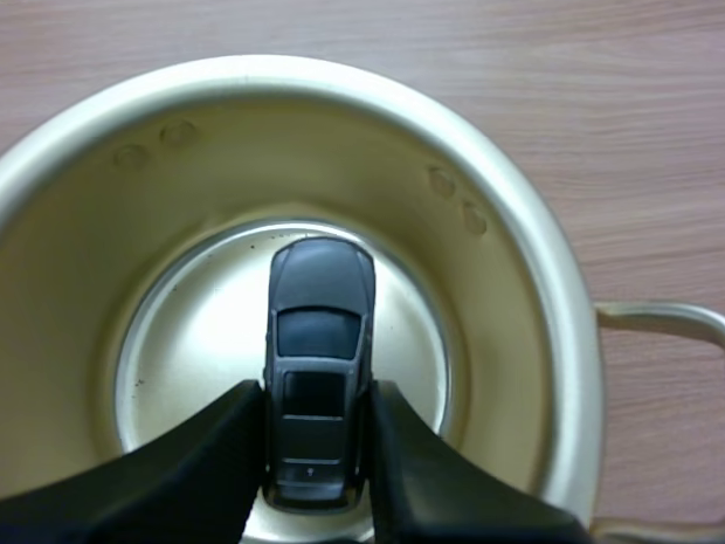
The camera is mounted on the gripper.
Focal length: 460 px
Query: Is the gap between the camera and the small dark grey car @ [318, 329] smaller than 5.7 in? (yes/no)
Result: Yes
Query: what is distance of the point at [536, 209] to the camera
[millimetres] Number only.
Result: 115
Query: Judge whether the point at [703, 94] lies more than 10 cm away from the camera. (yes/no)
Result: Yes
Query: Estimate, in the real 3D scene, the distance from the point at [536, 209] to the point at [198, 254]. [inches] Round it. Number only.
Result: 5
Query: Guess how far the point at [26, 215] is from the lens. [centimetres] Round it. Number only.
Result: 12
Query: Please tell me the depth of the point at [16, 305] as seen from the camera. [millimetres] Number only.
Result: 128
